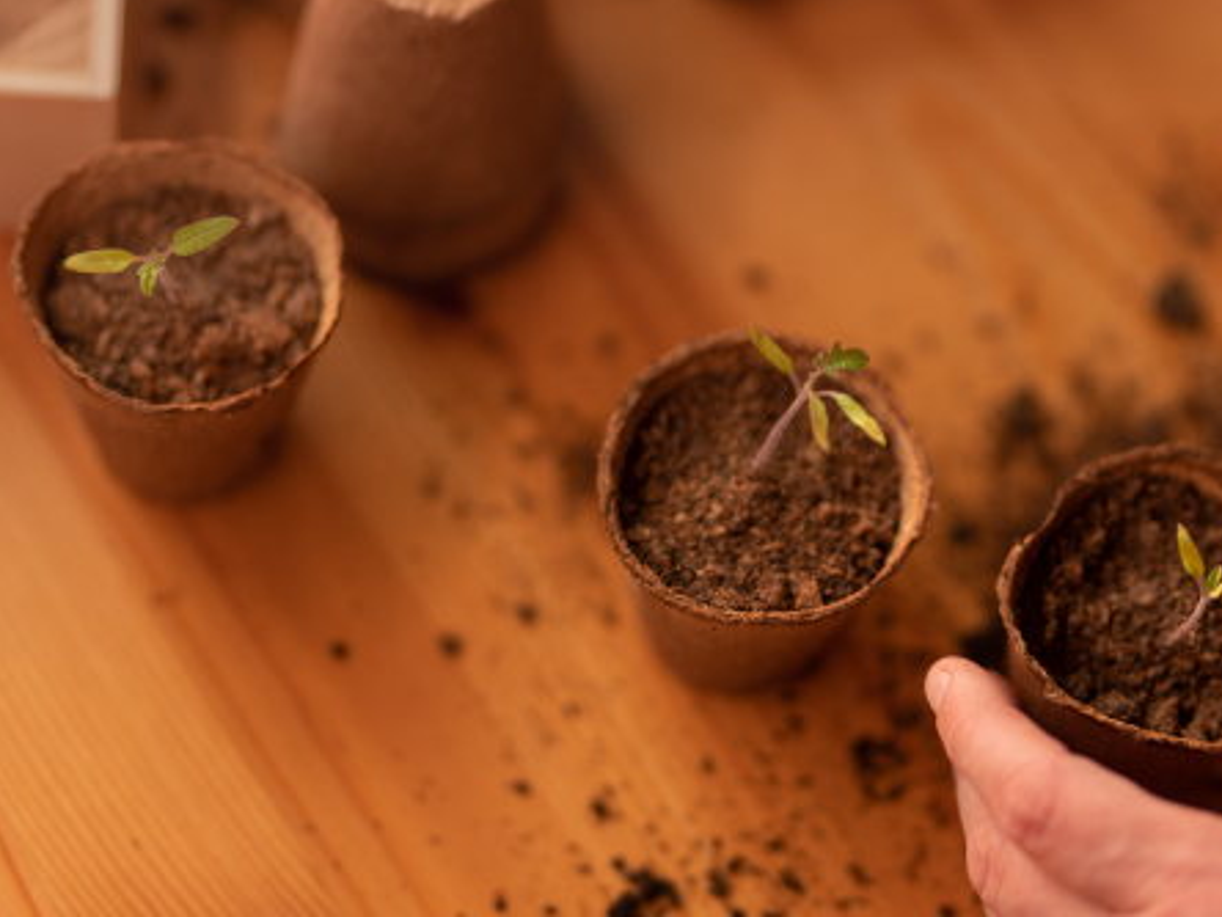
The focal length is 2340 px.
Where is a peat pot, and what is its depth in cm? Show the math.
Pixel: (730, 629)
Endpoints: (733, 689), (774, 337)
Apparent span = √((774 - 733)² + (689 - 337)²) = 354 px
True span ≈ 7.6 cm
Distance from the camera = focal length × true span / apparent span = 2340 × 7.6 / 354 = 50.2 cm
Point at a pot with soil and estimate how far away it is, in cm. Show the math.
Pixel: (196, 334)
Endpoints: (169, 141), (196, 497)
Apparent span = √((196 - 169)² + (497 - 141)²) = 357 px
True span ≈ 7.7 cm
Distance from the camera = focal length × true span / apparent span = 2340 × 7.7 / 357 = 50.5 cm
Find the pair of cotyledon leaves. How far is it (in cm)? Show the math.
Pixel: (155, 260)
Endpoints: (64, 265), (238, 224)
Apparent span = √((238 - 64)² + (265 - 224)²) = 179 px
True span ≈ 3.7 cm
Distance from the camera = focal length × true span / apparent span = 2340 × 3.7 / 179 = 48.4 cm
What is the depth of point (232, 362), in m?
0.50
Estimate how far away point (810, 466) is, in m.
0.50
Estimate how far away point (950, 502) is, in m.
0.55
